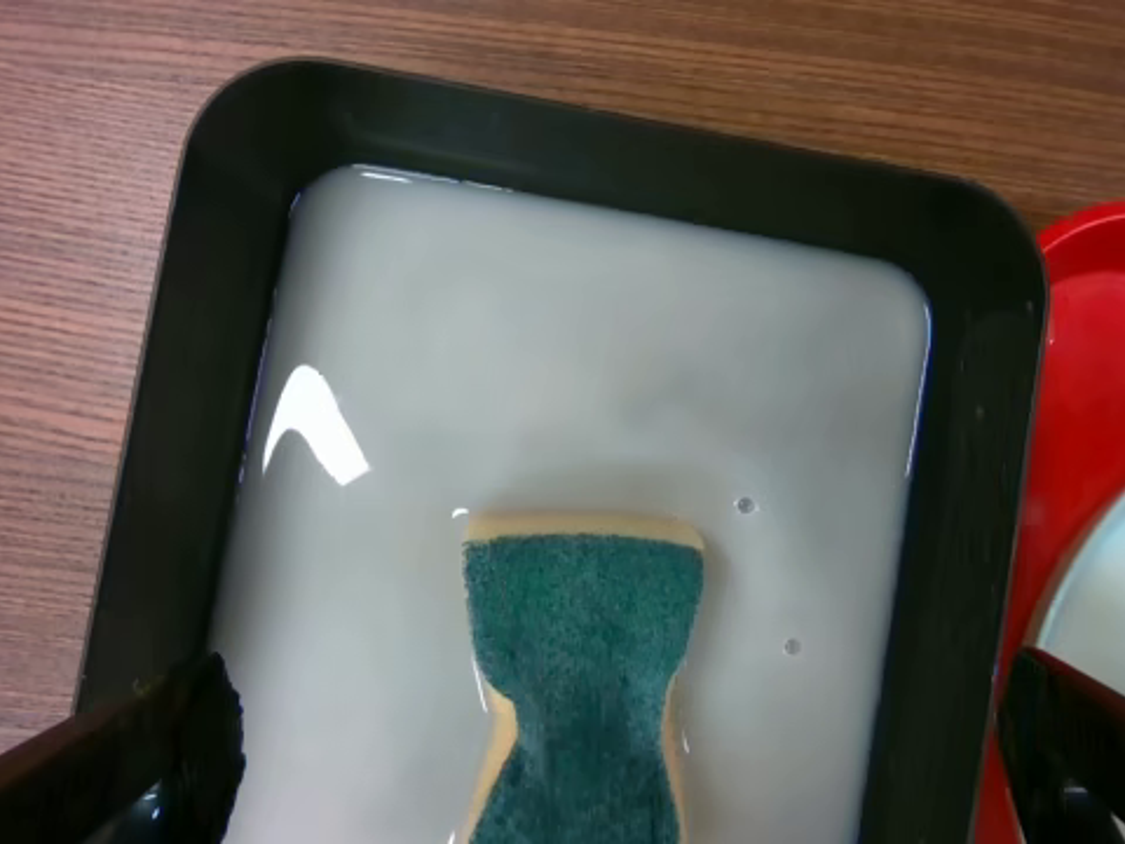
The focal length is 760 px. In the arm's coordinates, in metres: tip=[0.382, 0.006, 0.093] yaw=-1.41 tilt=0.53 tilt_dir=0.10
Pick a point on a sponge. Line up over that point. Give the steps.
Sponge: at (584, 582)
Where the gripper would land: (605, 599)
Offset right in the image: about -0.004 m
Offset up in the image: about 0.004 m
Image right, in the arm's axes = (cos(yaw), sin(yaw)) = (cos(-1.41), sin(-1.41)) = (0.160, -0.987)
Image up, in the arm's axes = (-sin(yaw), cos(yaw)) = (0.987, 0.160)
Move = offset right * image right + offset up * image up = -0.004 * (0.160, -0.987) + 0.004 * (0.987, 0.160) = (0.003, 0.005) m
New position = tip + move = (0.382, 0.006) + (0.003, 0.005) = (0.385, 0.011) m
Length of the move = sqrt(0.003^2 + 0.005^2) = 0.006 m
Lined up already (within 0.02 m)? 0.006 < 0.02, so yes
